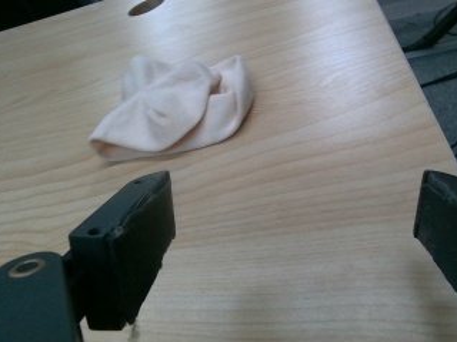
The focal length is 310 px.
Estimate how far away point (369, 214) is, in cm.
12.8
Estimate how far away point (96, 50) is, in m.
0.336
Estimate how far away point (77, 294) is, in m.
0.062
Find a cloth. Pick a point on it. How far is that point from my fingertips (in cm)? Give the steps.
Where the fingertips would meet: at (293, 188), depth: about 11.2 cm
Cloth: at (182, 110), depth: about 18.8 cm
Forward = object depth - fingertip depth = 18.8 - 11.2 = 7.6 cm
Right of the fingertips: about -6.2 cm
Down from the fingertips: about -4.3 cm
Total distance = sqrt(forward^2 + right^2 + down^2) = sqrt(7.6^2 + (-6.2)^2 + (-4.3)^2) = 10.7 cm
